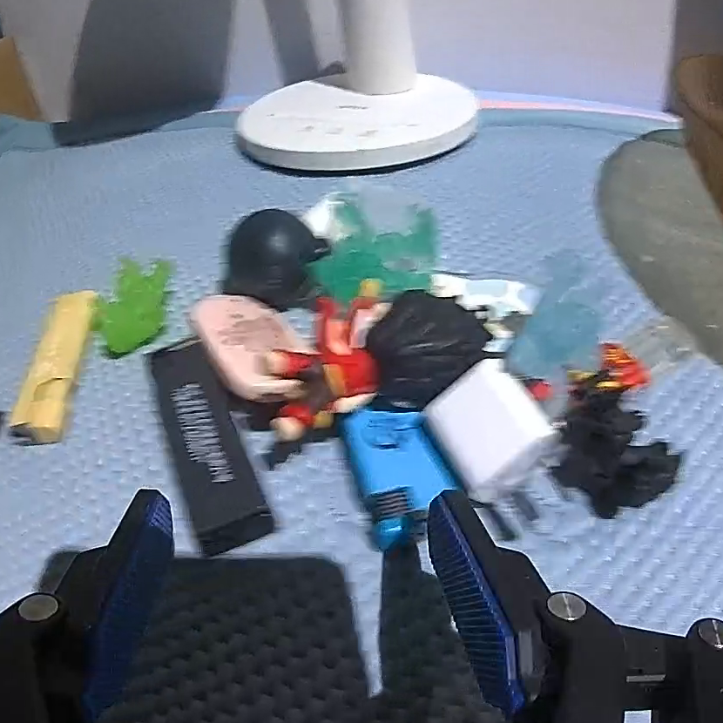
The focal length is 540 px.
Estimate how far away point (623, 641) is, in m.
0.062
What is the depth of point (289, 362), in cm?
14.0
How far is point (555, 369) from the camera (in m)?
0.140
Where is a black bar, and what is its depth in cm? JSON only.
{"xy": [212, 448], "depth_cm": 15.9}
